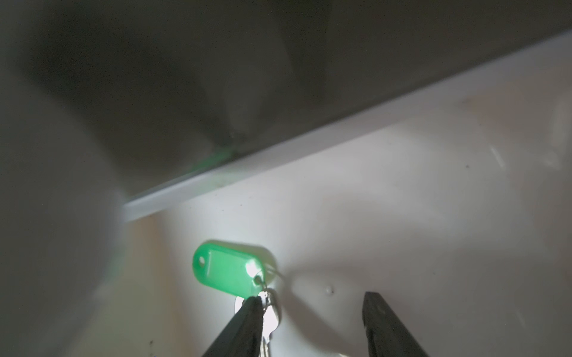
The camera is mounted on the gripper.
Q: Along the viewing direction, how far away is the spot at pixel (x=272, y=313)? Answer in mm. Leave out the unit.
A: 133
Q: Which is more close to camera, the spot at pixel (x=271, y=314) or the spot at pixel (x=375, y=336)?
A: spot at pixel (x=375, y=336)
Q: For this image, is the spot at pixel (x=236, y=341) less than 100mm away from the camera? Reply YES or NO.
A: YES
Q: Which object has the greater depth, the spot at pixel (x=273, y=317) or the spot at pixel (x=221, y=341)?
A: spot at pixel (x=273, y=317)
Q: So how far away from us is the spot at pixel (x=236, y=317) in this picture? Answer in mm. Leave out the unit.
A: 74
